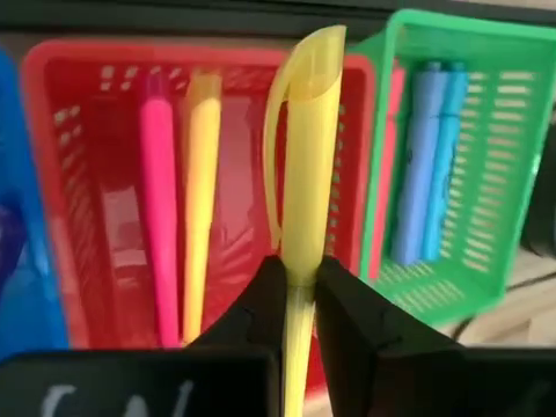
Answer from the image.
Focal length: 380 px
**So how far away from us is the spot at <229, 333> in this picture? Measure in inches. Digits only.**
2.5

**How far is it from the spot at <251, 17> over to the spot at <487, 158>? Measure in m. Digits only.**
0.156

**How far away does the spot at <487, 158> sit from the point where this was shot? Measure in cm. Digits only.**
22.1

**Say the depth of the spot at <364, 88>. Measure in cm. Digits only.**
13.9

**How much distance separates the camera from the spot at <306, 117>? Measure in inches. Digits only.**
3.2

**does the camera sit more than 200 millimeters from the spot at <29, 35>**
No.

